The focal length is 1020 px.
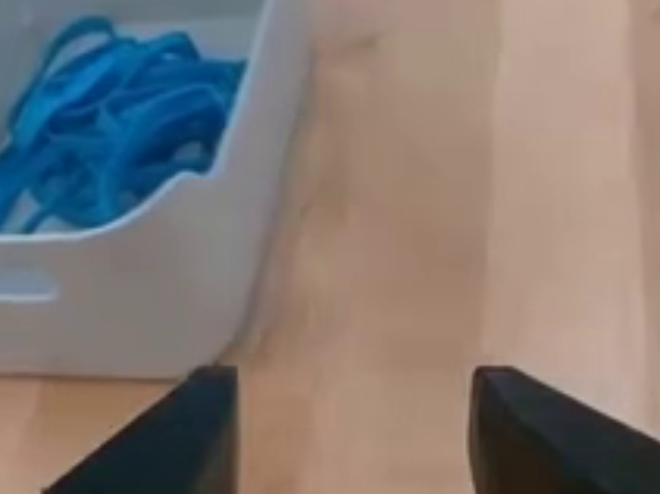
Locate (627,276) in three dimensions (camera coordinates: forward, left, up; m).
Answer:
(0.309, -0.088, -0.009)

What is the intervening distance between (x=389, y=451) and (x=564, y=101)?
14.6 centimetres

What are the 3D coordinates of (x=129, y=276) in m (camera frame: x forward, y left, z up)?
(0.275, 0.055, -0.008)

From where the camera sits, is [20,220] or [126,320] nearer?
[126,320]

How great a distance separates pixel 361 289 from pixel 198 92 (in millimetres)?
95

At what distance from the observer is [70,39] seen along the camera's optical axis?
1.427ft

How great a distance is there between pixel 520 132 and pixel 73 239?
16.9cm

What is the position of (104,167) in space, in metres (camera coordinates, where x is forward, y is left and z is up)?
(0.350, 0.079, 0.028)

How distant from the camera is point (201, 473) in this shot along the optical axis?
79 millimetres

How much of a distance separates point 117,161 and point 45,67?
0.105 metres

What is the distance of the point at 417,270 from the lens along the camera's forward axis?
1.075ft

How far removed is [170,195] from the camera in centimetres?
26.3

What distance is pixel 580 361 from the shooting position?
0.294 meters

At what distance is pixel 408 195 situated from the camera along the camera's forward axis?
34.9cm

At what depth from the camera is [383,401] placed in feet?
0.984

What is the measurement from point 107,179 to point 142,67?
5.7 cm

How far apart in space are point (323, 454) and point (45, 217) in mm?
148

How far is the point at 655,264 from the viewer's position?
310 mm

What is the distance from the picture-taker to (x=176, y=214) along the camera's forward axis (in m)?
0.269

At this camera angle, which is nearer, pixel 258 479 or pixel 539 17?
pixel 258 479
